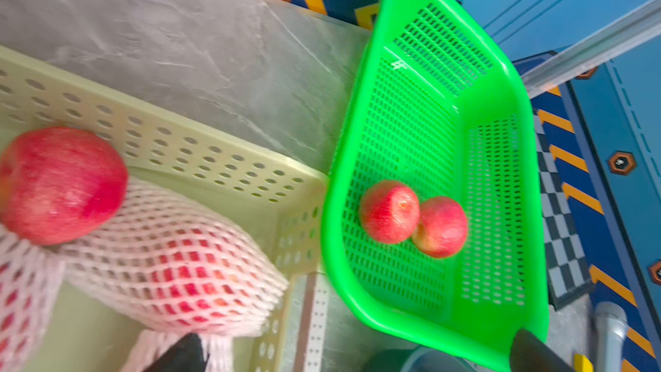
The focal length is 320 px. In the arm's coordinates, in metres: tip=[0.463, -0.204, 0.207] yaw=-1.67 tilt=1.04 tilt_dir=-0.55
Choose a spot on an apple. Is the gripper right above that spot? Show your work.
Apple: at (60, 175)
Spot straight below the gripper: (235, 336)
Error right in the picture ~ -0.100 m
Error up in the picture ~ 0.071 m
Picture right, in the arm's axes = (cos(yaw), sin(yaw)) = (cos(-1.67), sin(-1.67)) = (-0.099, -0.995)
Picture up, in the arm's axes = (-sin(yaw), cos(yaw)) = (0.995, -0.099)
Move = error right * picture right + error up * picture up = -0.100 * (-0.099, -0.995) + 0.071 * (0.995, -0.099) = (0.081, 0.092) m
Goal = tip + move = (0.463, -0.204) + (0.081, 0.092) = (0.544, -0.112) m
Distance to move = sqrt(0.081**2 + 0.092**2) = 0.123 m
Lined up (within 0.02 m)? 0.123 >= 0.02, so no
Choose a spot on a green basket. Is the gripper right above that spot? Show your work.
Green basket: at (440, 130)
Spot straight below the gripper: (235, 336)
Error right in the picture ~ 0.268 m
Error up in the picture ~ 0.245 m
Picture right, in the arm's axes = (cos(yaw), sin(yaw)) = (cos(-1.67), sin(-1.67)) = (-0.099, -0.995)
Picture up, in the arm's axes = (-sin(yaw), cos(yaw)) = (0.995, -0.099)
Move = error right * picture right + error up * picture up = 0.268 * (-0.099, -0.995) + 0.245 * (0.995, -0.099) = (0.217, -0.291) m
Goal = tip + move = (0.463, -0.204) + (0.217, -0.291) = (0.680, -0.495) m
Distance to move = sqrt(0.217**2 + (-0.291)**2) = 0.363 m
Lined up (within 0.02 m)? 0.363 >= 0.02, so no
